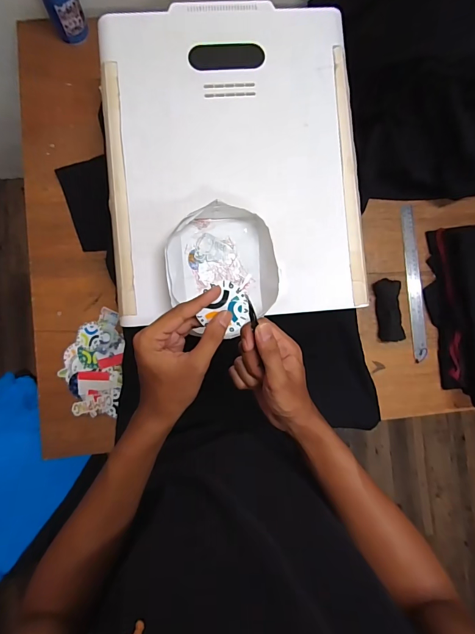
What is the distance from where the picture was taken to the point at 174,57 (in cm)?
55.6

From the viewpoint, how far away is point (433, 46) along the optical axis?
0.547 metres

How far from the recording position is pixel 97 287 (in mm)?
693

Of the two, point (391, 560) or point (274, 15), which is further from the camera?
point (274, 15)

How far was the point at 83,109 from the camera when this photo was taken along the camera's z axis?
0.727 meters

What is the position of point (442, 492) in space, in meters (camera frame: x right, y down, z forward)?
(0.885, 0.757, 1.573)

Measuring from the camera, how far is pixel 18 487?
2.887 ft

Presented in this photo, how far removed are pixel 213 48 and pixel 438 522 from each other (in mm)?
1896

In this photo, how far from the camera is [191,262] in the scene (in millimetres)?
543

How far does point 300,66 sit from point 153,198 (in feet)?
1.061

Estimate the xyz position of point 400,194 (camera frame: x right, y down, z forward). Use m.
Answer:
(0.329, -0.248, 0.722)

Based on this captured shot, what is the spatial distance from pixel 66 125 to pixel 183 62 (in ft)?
1.023

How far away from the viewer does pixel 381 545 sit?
15.25 inches

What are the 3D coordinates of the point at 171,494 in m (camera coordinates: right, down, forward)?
(-0.075, 0.198, 0.395)

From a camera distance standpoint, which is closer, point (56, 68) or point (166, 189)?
point (166, 189)

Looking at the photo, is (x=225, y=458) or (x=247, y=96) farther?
(x=247, y=96)

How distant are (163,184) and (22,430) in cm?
73.2

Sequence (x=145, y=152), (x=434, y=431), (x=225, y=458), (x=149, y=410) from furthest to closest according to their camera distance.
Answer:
(x=434, y=431) > (x=145, y=152) > (x=225, y=458) > (x=149, y=410)

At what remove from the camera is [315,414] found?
0.403m

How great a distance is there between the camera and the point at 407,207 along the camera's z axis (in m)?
0.765

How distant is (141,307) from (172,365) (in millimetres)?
228

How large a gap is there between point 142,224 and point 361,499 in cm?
47.3

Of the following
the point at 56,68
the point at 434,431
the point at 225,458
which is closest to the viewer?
the point at 225,458
